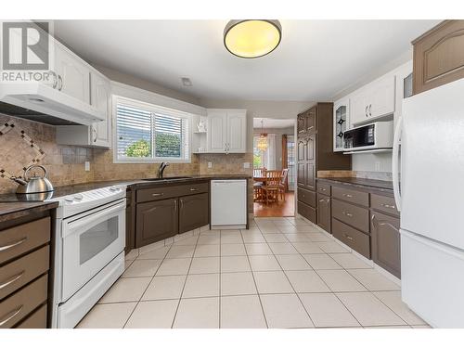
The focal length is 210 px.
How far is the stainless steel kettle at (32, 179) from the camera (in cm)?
163.4
